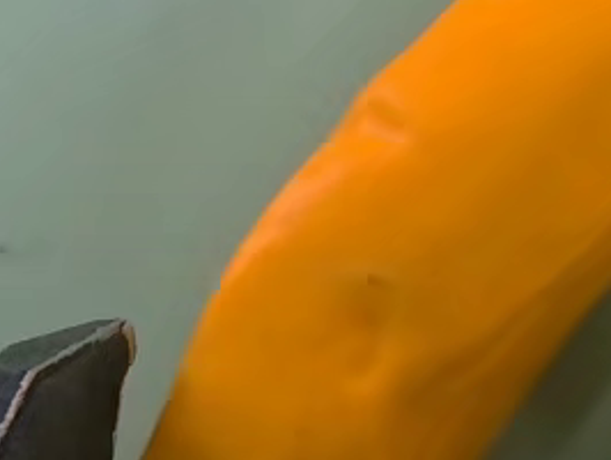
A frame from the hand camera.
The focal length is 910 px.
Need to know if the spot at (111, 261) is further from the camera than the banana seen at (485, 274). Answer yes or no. Yes.
